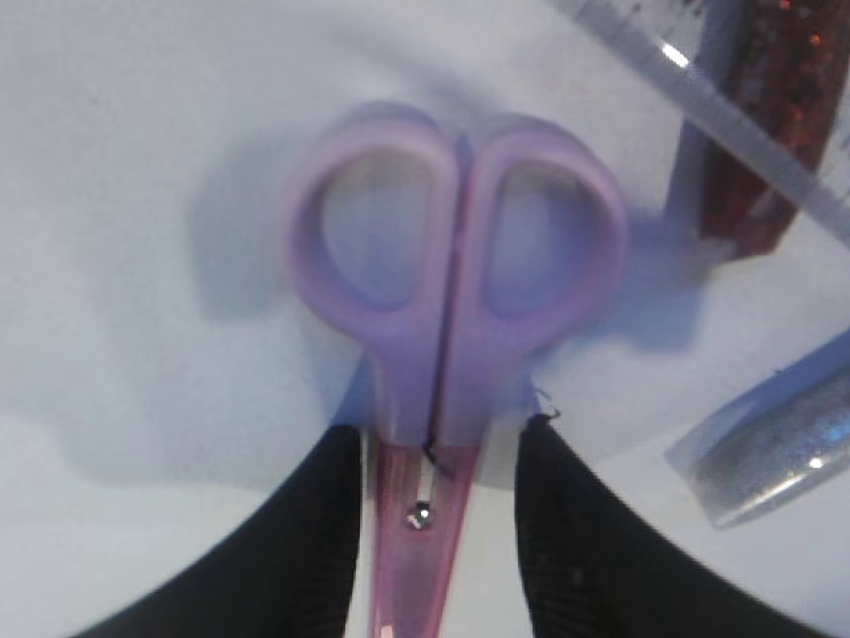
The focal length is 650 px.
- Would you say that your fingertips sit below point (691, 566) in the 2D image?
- No.
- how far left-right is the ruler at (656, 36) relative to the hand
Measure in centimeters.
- 2.6 centimeters right.
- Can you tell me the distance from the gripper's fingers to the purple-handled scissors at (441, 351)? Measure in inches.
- 1.0 inches.
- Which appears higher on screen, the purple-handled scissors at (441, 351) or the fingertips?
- The purple-handled scissors at (441, 351).
